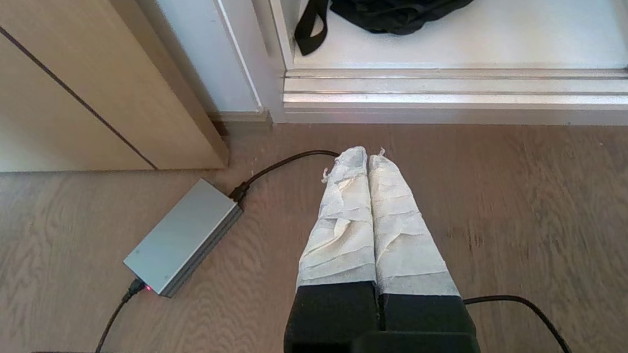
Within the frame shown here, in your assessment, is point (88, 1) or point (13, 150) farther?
point (13, 150)

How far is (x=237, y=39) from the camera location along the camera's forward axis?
619mm

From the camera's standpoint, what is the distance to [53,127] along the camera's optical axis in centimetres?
65.9

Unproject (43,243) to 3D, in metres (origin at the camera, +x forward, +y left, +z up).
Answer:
(0.801, 0.582, -0.144)

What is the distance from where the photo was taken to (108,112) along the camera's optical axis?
0.61 meters

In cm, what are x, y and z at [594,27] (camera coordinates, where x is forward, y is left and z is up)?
(81.5, -65.8, 35.0)

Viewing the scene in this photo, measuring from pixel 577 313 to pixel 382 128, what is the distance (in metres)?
0.53

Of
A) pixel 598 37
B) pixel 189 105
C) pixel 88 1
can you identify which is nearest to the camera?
pixel 88 1

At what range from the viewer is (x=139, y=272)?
0.69 meters

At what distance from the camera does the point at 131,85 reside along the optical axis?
0.55m

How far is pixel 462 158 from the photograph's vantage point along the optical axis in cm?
79.0

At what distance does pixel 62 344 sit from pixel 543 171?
40.72 inches

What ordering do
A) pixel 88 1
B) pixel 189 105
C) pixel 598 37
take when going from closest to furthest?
1. pixel 88 1
2. pixel 189 105
3. pixel 598 37

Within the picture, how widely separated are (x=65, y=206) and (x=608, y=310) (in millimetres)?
1129

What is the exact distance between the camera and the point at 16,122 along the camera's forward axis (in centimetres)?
64.8

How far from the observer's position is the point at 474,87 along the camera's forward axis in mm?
780

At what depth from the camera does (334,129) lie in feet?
2.79

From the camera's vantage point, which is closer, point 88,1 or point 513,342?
point 88,1

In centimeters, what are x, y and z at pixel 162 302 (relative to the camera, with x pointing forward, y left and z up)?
(72.1, 29.6, -24.8)

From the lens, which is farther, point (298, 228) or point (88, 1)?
point (298, 228)

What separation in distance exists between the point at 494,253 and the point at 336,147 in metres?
0.39

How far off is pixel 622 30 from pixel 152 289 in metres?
1.16

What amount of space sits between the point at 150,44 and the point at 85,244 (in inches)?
20.18
